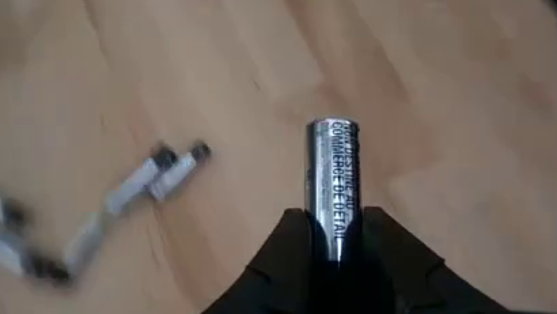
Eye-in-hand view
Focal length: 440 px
Q: Can you tell if the point at (465, 205) is more than 25 in away from the camera?
1. Yes 2. No
A: 2
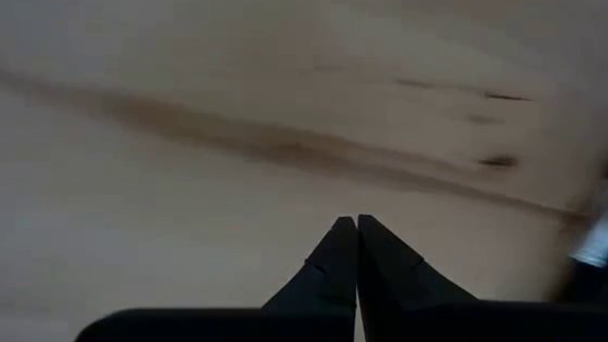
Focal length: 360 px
Q: Can you tell if the point at (7, 135) is more than 6 in away from the camera?
1. No 2. Yes
A: 1
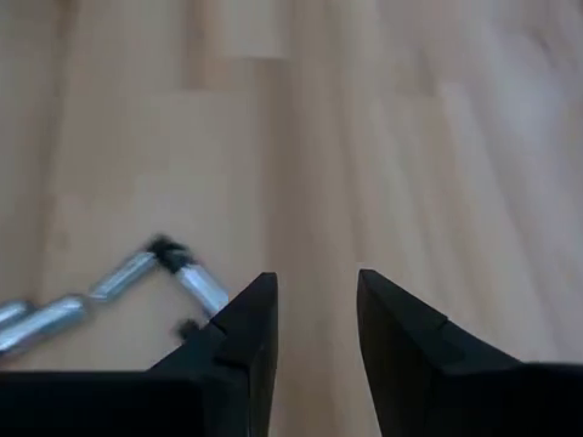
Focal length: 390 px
Q: Can you tell if the point at (191, 97) is more than 23 in away from the camera?
1. No 2. Yes
A: 1
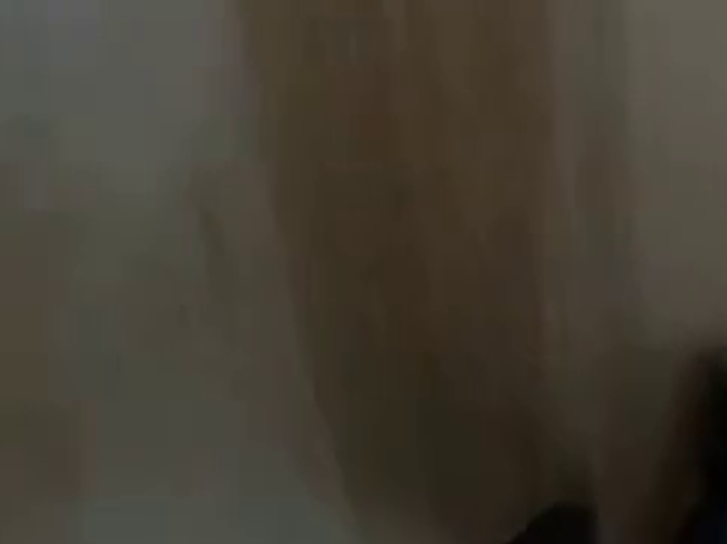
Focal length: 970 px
Q: Can you tell if the point at (273, 542) is more than 2 in away from the camera?
1. Yes 2. No
A: 1
